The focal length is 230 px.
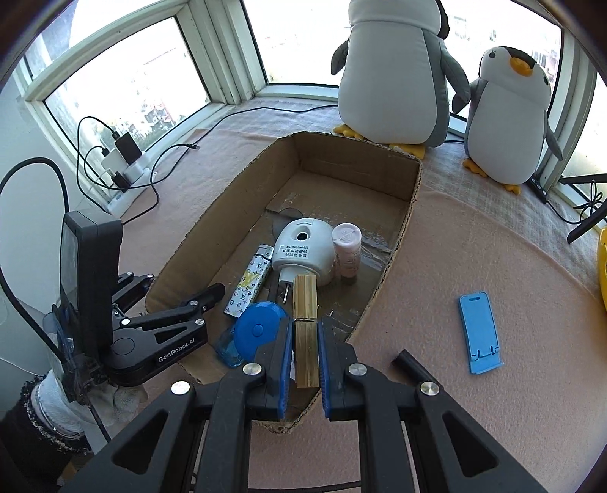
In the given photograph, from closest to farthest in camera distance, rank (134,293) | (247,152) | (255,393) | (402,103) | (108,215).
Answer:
(255,393), (108,215), (134,293), (402,103), (247,152)

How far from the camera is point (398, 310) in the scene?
0.198m

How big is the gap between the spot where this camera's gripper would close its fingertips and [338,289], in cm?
9.1

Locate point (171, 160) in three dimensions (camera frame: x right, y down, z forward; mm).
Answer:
(-289, -223, 415)

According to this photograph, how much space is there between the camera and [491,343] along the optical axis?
159mm

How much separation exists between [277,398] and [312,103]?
0.530 meters

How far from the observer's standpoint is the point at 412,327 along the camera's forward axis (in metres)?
0.189

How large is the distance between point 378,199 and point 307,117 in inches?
10.52

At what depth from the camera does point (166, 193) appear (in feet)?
1.168

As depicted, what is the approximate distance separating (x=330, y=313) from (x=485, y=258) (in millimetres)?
184

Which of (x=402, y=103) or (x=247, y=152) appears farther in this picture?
(x=247, y=152)

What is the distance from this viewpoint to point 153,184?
0.379 meters

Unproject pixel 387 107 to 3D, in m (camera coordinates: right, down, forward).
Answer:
(0.114, -0.214, 0.254)

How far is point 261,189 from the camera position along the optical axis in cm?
26.2

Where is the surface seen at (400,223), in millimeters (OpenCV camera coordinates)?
(101, -43, 233)

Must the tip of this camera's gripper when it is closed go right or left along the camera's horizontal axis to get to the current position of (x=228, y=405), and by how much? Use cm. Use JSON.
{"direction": "left", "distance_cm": 2.4}

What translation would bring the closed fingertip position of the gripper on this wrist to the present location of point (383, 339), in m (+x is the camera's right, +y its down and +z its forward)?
(0.067, 0.030, 0.060)

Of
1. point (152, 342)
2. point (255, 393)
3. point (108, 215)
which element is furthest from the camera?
point (152, 342)

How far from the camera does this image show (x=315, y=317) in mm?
119

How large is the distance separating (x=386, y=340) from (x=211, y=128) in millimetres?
537

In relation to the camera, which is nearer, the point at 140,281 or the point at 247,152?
the point at 140,281

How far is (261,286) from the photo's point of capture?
221 mm

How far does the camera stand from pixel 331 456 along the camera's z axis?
14.6cm

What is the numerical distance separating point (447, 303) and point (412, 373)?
0.255 feet

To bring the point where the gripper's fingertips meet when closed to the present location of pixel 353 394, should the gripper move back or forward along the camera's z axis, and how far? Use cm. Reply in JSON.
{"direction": "back", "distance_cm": 6.0}

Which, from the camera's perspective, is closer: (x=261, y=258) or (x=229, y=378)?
(x=229, y=378)

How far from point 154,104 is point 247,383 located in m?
0.623
